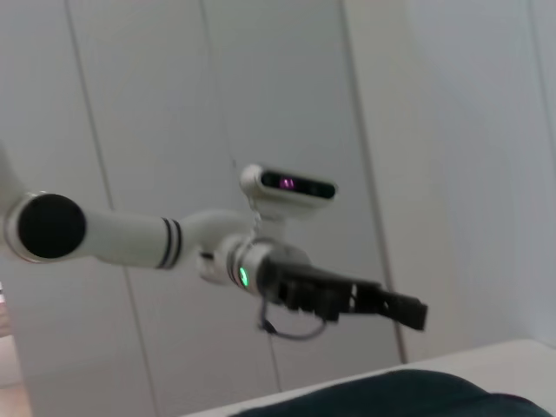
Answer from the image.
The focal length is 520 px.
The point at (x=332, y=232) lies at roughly 1.4 m from the camera.
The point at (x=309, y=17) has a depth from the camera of 1.3 m.
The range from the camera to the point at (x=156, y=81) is 1.3 m.
